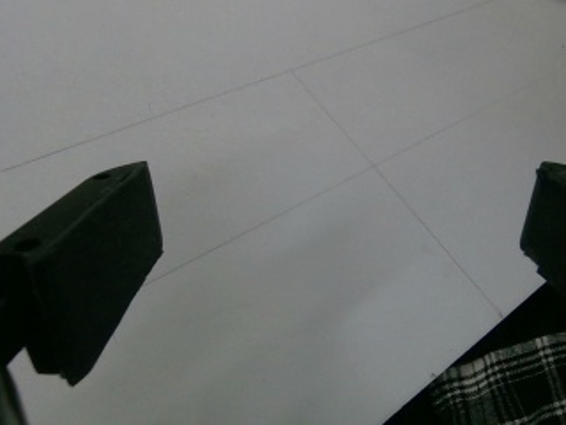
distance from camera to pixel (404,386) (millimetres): 167
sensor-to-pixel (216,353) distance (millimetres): 170
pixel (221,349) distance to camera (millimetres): 171
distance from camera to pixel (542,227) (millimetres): 80
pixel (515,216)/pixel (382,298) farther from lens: pixel (515,216)
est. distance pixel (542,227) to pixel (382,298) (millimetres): 114
